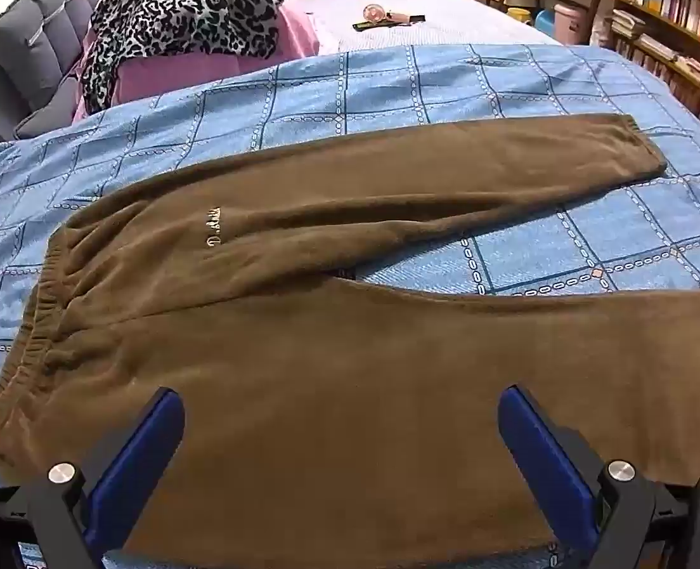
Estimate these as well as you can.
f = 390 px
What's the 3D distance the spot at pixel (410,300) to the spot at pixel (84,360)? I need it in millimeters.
Roughly 333mm.
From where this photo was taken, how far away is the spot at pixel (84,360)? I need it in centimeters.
32.7cm, roughly.
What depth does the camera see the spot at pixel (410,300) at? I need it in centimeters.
Around 34.8cm.
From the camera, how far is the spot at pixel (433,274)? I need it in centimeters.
Its depth is about 37.9cm.
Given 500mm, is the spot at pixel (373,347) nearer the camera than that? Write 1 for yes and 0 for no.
1
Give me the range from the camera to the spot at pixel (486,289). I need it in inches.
Around 14.2in.
